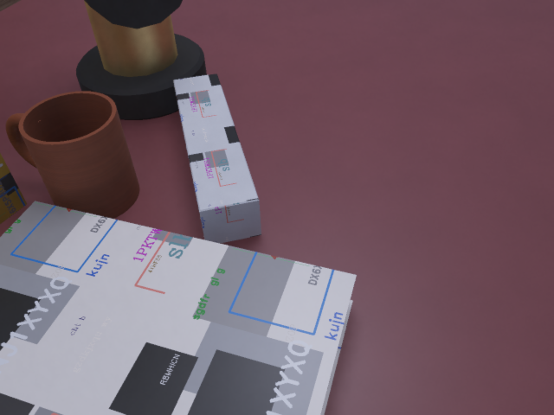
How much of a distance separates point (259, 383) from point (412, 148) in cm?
27.2

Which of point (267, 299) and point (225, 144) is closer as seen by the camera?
point (267, 299)

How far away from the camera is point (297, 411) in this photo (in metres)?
0.252

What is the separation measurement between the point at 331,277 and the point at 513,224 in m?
0.165

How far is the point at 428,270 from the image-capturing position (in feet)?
1.148

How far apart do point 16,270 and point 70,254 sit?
0.111 ft

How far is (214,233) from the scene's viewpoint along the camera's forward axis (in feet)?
1.191

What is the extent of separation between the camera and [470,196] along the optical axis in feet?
1.320

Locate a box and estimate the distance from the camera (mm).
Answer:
[216,162], 382 mm

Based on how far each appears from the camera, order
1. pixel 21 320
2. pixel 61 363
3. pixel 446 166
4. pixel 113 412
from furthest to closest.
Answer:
pixel 446 166 → pixel 21 320 → pixel 61 363 → pixel 113 412

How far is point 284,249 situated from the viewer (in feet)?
1.204

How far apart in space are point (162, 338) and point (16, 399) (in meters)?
0.079

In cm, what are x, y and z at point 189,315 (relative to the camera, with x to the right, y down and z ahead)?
(-5.2, 6.4, 29.4)

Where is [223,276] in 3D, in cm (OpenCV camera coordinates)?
(-3.4, 4.4, 31.5)

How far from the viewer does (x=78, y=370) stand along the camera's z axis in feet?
0.888

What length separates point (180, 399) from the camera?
0.257m

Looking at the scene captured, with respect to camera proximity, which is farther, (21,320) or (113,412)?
(21,320)

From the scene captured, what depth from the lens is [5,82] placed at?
55.2 centimetres
